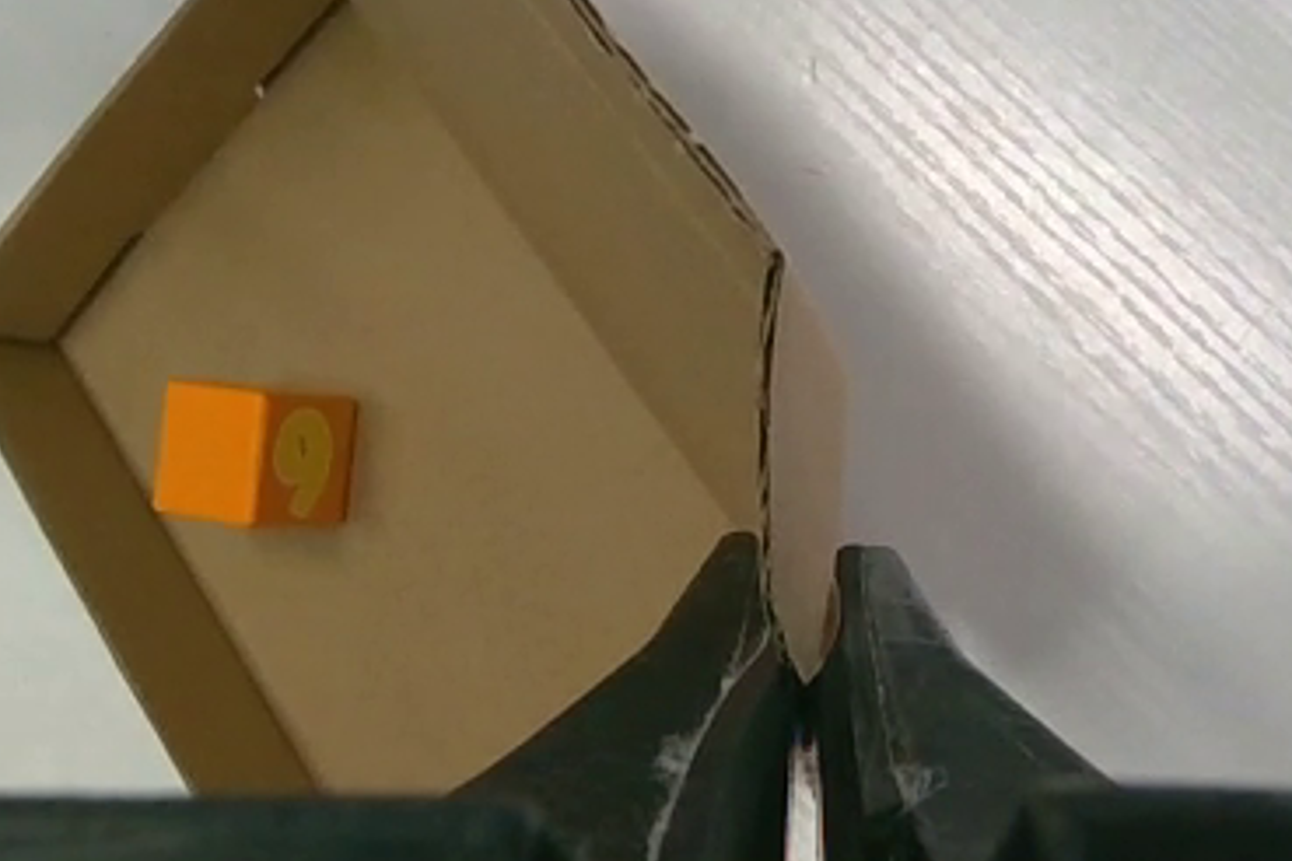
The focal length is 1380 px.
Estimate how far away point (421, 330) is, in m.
0.30
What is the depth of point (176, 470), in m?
0.29
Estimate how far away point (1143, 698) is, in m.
0.26
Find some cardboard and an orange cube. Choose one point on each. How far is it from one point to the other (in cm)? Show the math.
Cardboard: pixel (386, 180), depth ≈ 30.9 cm
Orange cube: pixel (246, 460), depth ≈ 28.4 cm
Offset across the image ≈ 6.6 cm
Depth offset = 30.9 − 28.4 = 2.5 cm
Total distance = √(offset across the image² + depth offset²) = √(6.6² + 2.5²) = 7.1 cm
